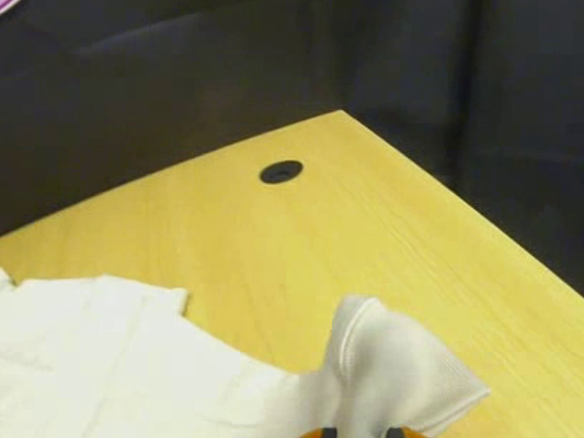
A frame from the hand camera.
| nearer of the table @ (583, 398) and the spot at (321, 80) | table @ (583, 398) |
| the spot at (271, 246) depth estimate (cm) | 42.7 |
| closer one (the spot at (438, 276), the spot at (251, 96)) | spot at (438, 276) |
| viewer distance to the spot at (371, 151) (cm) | 55.1 |
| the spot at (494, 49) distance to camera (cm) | 53.1 |
